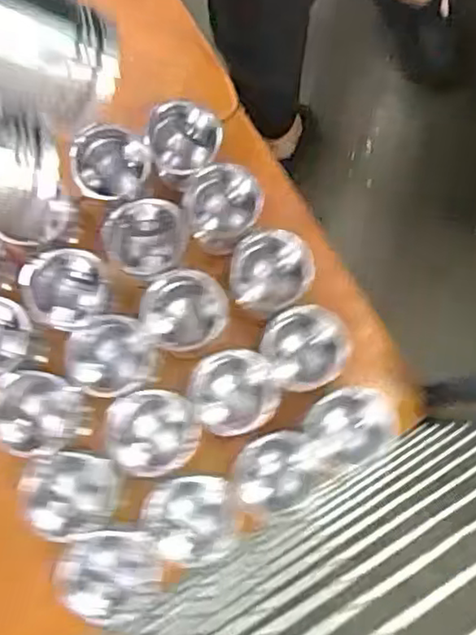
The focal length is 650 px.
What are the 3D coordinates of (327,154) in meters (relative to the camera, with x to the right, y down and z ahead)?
(0.157, -0.286, 1.116)

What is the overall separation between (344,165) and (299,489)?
0.63 m

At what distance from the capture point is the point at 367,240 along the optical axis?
1131 mm

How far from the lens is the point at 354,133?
1125 millimetres

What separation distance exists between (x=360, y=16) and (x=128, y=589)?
0.95 m

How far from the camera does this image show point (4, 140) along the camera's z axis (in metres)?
0.43

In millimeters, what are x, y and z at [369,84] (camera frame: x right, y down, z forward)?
(234, -413, 1117)

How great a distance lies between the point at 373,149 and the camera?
1.13 metres

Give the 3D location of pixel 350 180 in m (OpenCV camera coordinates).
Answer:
(0.200, -0.244, 1.131)

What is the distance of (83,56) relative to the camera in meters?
0.41

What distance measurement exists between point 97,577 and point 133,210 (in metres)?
0.40

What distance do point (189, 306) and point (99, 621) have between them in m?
0.34

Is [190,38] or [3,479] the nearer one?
[3,479]

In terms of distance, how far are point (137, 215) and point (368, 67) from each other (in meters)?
0.60

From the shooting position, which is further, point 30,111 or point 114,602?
point 114,602

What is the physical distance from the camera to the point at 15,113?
44.0 cm

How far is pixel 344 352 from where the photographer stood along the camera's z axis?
71.2 cm

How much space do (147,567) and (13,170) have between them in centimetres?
43.1

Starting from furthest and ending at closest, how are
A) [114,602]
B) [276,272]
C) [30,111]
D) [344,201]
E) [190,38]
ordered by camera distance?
[344,201], [190,38], [276,272], [114,602], [30,111]

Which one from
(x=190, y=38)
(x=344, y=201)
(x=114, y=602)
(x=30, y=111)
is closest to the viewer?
(x=30, y=111)

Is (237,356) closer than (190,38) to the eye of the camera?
Yes

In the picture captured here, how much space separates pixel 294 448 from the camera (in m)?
0.72

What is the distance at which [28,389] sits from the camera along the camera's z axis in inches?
28.70
